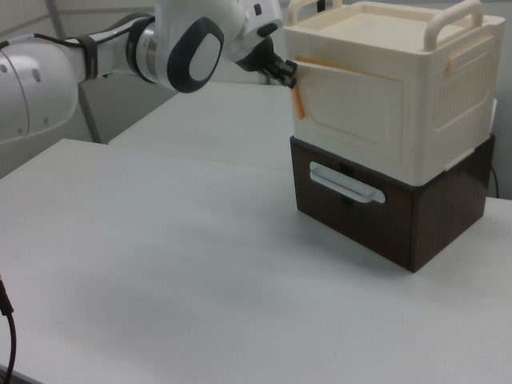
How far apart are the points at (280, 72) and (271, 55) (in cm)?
6.7
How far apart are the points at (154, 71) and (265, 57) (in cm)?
21.1
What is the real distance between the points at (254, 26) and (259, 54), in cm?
6.7
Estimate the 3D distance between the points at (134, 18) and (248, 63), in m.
0.199
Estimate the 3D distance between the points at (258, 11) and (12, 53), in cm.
38.4
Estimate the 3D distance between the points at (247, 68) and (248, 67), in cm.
0.3
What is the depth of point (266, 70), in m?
0.885
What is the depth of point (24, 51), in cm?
55.7
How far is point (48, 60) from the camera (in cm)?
56.6
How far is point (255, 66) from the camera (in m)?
0.851
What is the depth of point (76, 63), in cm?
68.9
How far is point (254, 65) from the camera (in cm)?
84.6
